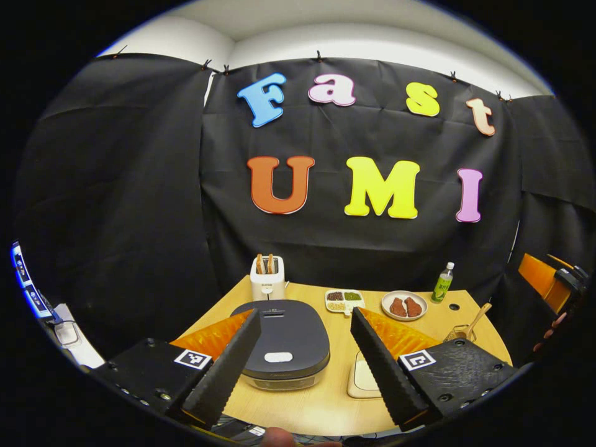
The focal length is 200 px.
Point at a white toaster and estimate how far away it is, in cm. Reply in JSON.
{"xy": [267, 282], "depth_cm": 60.8}
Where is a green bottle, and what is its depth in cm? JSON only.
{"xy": [442, 282], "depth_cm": 65.0}
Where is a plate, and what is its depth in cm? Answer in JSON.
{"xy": [405, 306], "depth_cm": 67.6}
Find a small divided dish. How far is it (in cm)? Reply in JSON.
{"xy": [344, 300], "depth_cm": 73.0}
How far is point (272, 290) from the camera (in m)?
0.617
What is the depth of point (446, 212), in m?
0.781
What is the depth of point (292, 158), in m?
0.857
